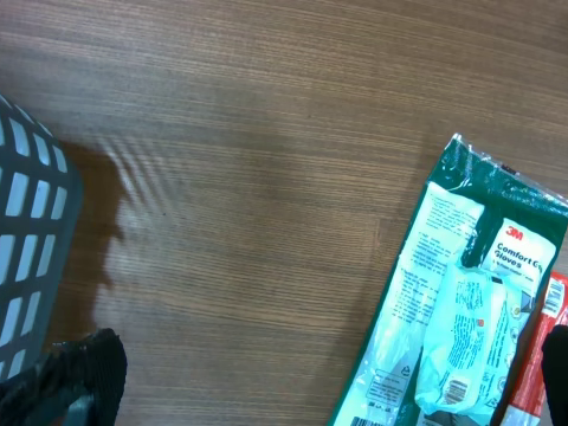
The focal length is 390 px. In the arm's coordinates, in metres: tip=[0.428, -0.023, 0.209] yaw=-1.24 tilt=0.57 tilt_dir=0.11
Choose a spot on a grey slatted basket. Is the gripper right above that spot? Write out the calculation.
Grey slatted basket: at (23, 181)
Where the gripper would land: (302, 282)
Gap right in the picture ≈ -0.154 m
Gap up in the picture ≈ 0.060 m
Picture right, in the arm's axes = (cos(yaw), sin(yaw)) = (cos(-1.24), sin(-1.24)) = (0.325, -0.946)
Picture up, in the arm's axes = (-sin(yaw), cos(yaw)) = (0.946, 0.325)
Move = gap right × picture right + gap up × picture up = -0.154 × (0.325, -0.946) + 0.060 × (0.946, 0.325) = (0.007, 0.165) m
Goal = tip + move = (0.428, -0.023) + (0.007, 0.165) = (0.435, 0.142) m
Distance to move = √(0.007² + 0.165²) = 0.165 m
Lined up (within 0.02 m)? 0.165 ≥ 0.02, so no
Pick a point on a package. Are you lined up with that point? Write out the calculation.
Package: at (482, 201)
Where the gripper would land: (302, 282)
Gap right in the picture ≈ 0.151 m
Gap up in the picture ≈ 0.069 m
Picture right, in the arm's axes = (cos(yaw), sin(yaw)) = (cos(-1.24), sin(-1.24)) = (0.325, -0.946)
Picture up, in the arm's axes = (-sin(yaw), cos(yaw)) = (0.946, 0.325)
Move = gap right × picture right + gap up × picture up = 0.151 × (0.325, -0.946) + 0.069 × (0.946, 0.325) = (0.114, -0.120) m
Goal = tip + move = (0.428, -0.023) + (0.114, -0.120) = (0.542, -0.143) m
Distance to move = √(0.114² + (-0.120)²) = 0.166 m
Lined up (within 0.02 m)? 0.166 ≥ 0.02, so no
